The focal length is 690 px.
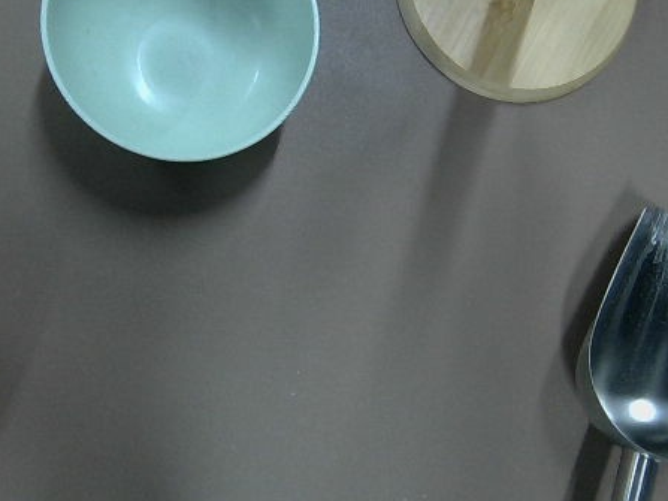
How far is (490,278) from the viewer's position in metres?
0.41

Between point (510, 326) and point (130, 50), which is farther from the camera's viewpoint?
point (510, 326)

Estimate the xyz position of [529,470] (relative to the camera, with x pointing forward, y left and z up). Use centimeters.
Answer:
(40.8, -11.3, -12.8)

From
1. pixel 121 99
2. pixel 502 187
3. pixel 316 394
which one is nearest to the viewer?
pixel 121 99

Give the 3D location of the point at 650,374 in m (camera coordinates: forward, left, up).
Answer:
(0.397, -0.177, -0.069)

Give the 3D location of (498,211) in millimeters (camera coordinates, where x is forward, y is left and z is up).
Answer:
(414, -97, 23)

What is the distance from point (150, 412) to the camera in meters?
0.37

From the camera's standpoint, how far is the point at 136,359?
37.4 cm

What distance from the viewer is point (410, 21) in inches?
16.04

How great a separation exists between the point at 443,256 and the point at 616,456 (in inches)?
6.20

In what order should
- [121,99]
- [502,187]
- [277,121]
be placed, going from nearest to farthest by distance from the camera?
[277,121], [121,99], [502,187]

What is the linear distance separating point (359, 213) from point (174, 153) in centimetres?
11.5

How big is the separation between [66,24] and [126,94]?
0.152 ft

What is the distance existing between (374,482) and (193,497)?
101 millimetres

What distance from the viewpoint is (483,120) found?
1.364ft

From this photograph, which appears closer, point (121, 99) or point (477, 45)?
point (121, 99)

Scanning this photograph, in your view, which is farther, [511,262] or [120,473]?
[511,262]

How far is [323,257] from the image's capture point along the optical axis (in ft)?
1.29

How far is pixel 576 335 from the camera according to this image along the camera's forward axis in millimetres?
418

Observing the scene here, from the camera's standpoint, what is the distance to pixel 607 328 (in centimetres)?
39.4

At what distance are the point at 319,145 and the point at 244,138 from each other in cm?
6.3

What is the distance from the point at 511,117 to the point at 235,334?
208mm

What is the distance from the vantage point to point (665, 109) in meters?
0.44
